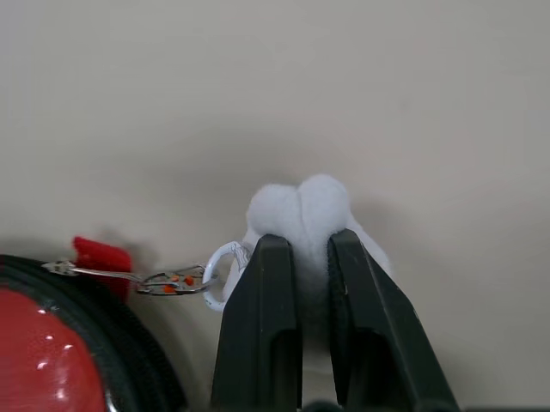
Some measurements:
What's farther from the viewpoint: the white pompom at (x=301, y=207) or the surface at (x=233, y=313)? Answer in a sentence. The white pompom at (x=301, y=207) is more distant.
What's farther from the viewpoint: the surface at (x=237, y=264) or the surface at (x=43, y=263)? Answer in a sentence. The surface at (x=43, y=263) is more distant.
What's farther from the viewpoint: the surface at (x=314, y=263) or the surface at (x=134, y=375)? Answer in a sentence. The surface at (x=134, y=375) is more distant.
